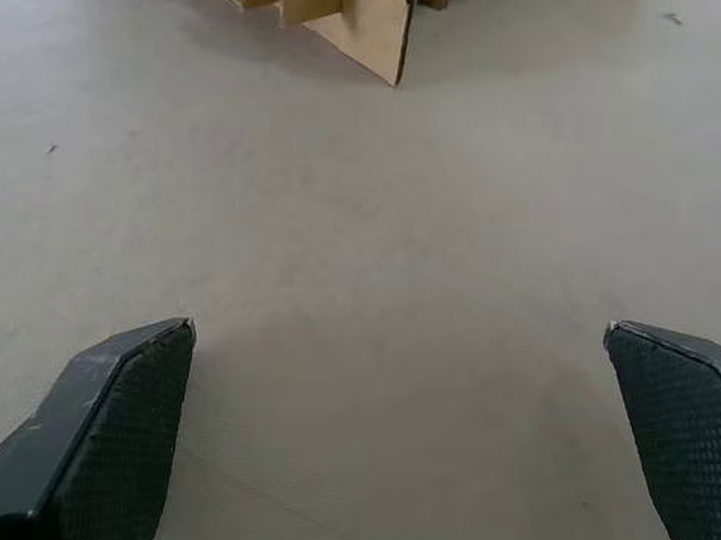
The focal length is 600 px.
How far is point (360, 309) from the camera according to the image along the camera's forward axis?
115mm

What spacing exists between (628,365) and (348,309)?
0.050m

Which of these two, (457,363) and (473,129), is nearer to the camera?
(457,363)

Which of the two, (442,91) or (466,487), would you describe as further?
(442,91)

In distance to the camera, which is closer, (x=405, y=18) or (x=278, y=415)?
(x=278, y=415)

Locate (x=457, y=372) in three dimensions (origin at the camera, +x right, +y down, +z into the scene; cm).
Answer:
(1.7, 1.9, 10.7)

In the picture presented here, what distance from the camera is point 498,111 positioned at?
0.164m

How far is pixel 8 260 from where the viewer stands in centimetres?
11.1

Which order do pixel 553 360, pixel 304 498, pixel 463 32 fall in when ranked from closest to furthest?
1. pixel 304 498
2. pixel 553 360
3. pixel 463 32

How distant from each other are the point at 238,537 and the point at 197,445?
0.053 feet

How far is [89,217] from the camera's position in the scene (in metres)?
0.121

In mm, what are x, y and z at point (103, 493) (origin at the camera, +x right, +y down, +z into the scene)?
(-28, 25, 63)

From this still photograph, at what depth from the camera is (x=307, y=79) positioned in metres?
0.165

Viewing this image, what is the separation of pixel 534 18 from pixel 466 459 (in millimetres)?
163

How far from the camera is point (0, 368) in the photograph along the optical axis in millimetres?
97

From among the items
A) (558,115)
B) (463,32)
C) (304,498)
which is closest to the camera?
(304,498)

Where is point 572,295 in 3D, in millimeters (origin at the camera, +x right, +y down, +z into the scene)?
(43, 5, 122)

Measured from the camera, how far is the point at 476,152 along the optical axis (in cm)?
15.1

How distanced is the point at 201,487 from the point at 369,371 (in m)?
0.035

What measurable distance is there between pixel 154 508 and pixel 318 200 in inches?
2.94

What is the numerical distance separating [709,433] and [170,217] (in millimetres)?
103

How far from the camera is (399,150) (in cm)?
14.8

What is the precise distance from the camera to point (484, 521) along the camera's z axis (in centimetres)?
9.0
